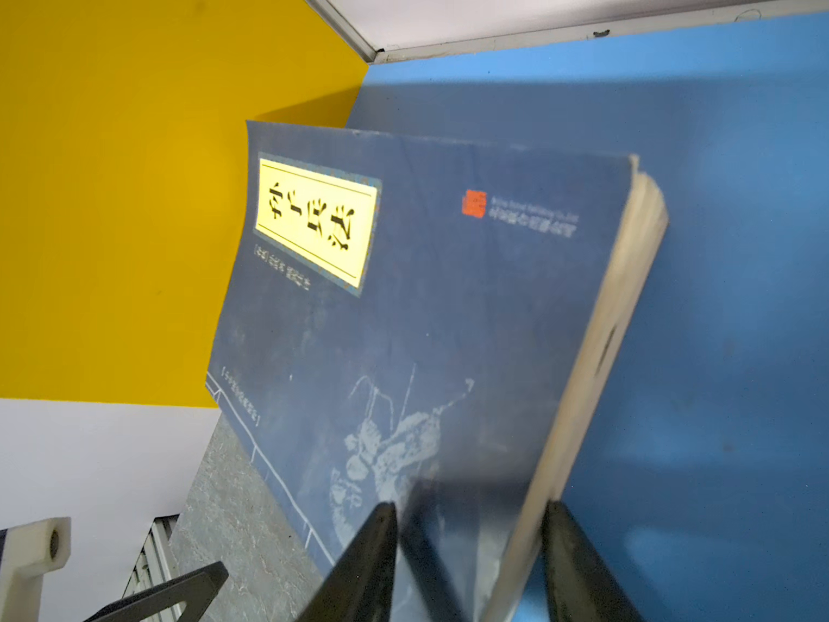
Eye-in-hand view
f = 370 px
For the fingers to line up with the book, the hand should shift 0.6cm left.
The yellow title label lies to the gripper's left.
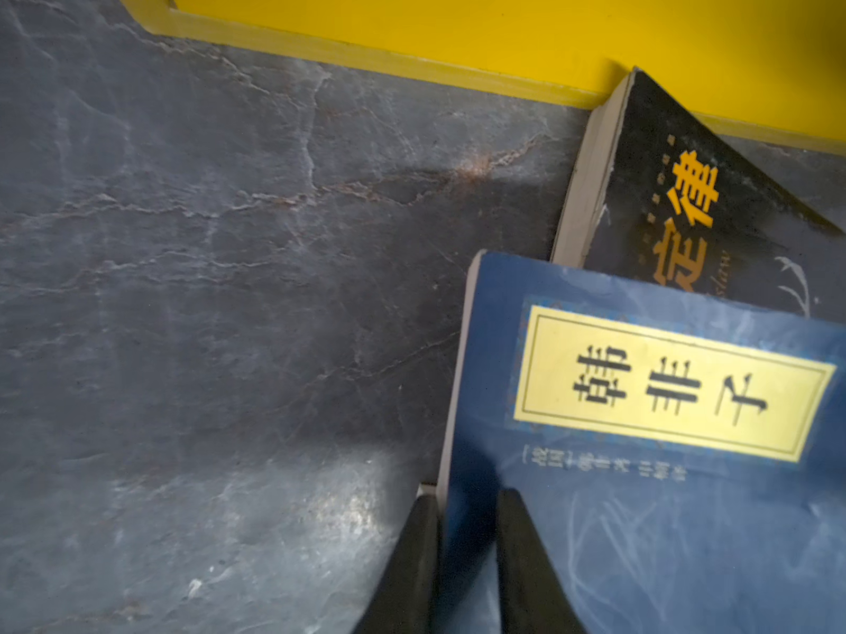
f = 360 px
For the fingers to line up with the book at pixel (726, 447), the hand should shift 7.9cm right.
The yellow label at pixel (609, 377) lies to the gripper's right.
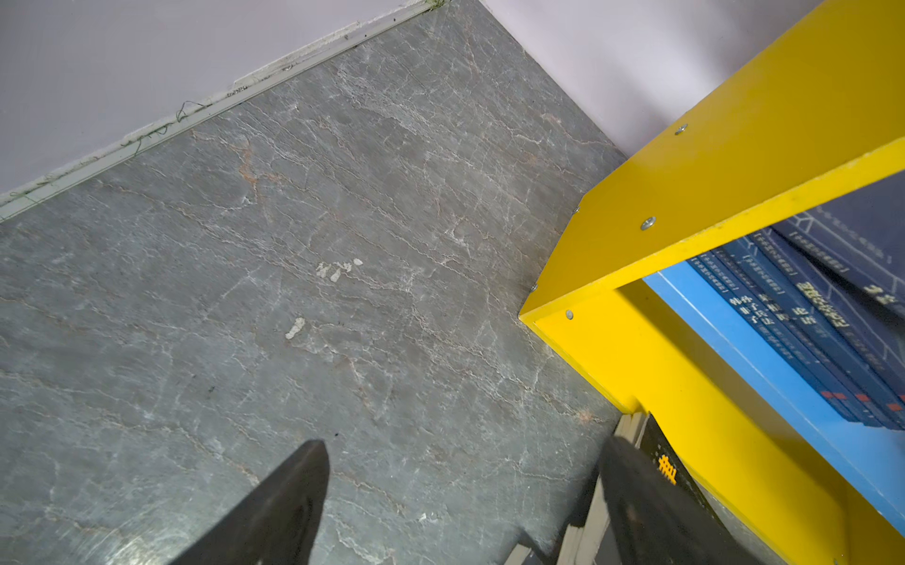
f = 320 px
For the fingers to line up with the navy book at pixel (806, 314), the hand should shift 20.9cm right.
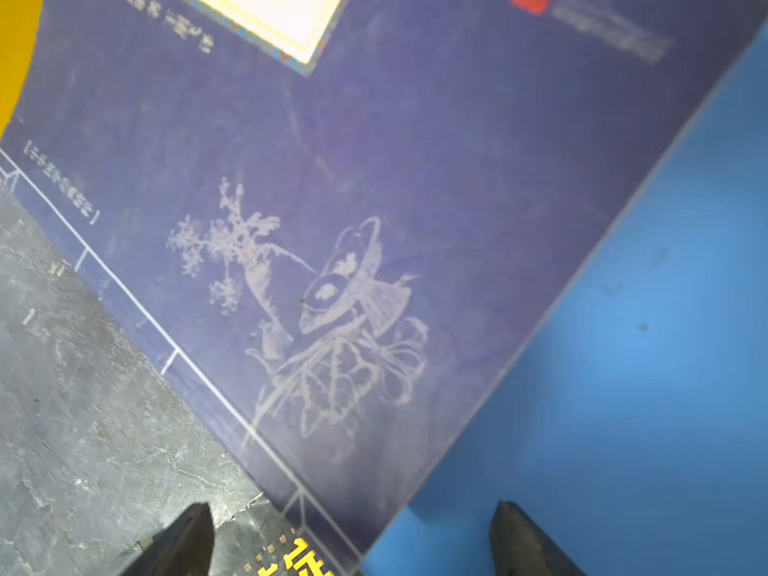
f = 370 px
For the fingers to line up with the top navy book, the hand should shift 0.4cm left.
